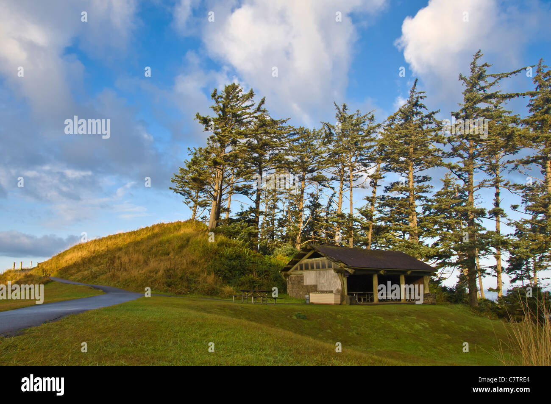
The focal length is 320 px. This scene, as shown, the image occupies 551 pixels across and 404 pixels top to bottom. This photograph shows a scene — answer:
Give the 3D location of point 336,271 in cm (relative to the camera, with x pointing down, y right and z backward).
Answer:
(551, 479, -2502)

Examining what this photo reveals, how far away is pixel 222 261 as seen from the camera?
28.4 metres

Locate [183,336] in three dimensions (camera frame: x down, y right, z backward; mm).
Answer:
(3638, -2496, -8602)

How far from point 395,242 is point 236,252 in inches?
813

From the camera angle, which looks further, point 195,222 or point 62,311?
point 195,222

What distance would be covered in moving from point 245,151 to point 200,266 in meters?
14.9

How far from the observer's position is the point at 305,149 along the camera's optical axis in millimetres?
43406

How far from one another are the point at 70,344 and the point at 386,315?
18228 millimetres

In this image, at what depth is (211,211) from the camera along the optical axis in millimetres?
35812

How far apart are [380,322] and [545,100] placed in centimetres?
3718

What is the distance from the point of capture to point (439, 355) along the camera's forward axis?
1552cm

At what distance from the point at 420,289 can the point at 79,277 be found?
31.5m

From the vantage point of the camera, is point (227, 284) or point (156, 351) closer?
point (156, 351)

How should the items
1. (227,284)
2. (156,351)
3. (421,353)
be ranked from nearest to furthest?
1. (156,351)
2. (421,353)
3. (227,284)

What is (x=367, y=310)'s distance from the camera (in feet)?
71.5

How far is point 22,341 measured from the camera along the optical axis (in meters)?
7.15

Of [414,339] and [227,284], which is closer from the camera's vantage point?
[414,339]

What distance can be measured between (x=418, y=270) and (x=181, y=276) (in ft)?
68.1

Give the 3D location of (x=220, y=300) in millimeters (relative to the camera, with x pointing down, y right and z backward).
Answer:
(6256, -3504, -20125)

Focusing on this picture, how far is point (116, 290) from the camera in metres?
22.3

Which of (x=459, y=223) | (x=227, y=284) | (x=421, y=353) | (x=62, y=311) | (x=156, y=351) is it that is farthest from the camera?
(x=459, y=223)

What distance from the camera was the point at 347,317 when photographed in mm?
18969
